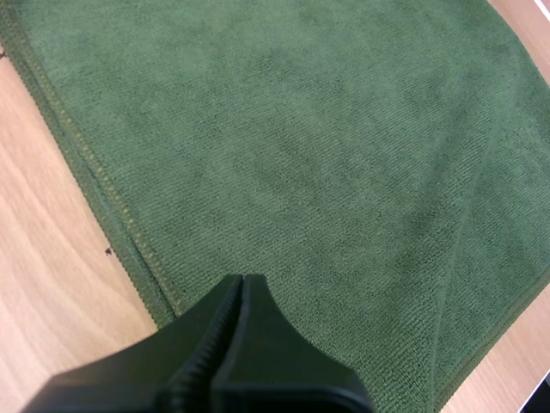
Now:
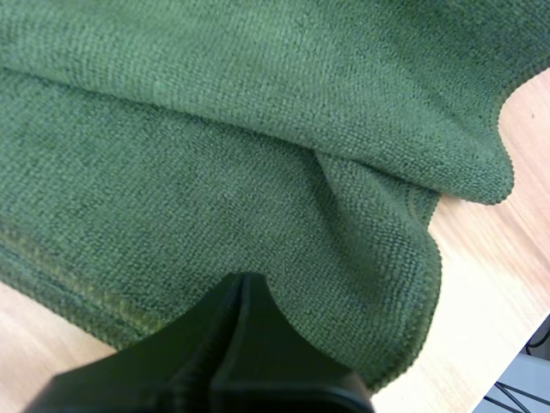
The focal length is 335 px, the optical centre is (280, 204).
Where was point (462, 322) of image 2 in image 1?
out of view
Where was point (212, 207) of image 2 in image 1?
hidden
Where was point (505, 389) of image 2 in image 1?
out of view
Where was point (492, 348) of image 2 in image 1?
out of view
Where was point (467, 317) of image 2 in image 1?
out of view
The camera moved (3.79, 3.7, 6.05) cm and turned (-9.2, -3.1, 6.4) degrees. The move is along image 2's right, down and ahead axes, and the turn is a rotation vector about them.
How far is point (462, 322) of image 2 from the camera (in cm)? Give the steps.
In image 1: out of view, so can't triangulate
Depth by eye ~ 14.4 cm
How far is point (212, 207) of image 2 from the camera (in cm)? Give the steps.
In image 1: hidden, so can't triangulate
Depth by eye ~ 12.2 cm
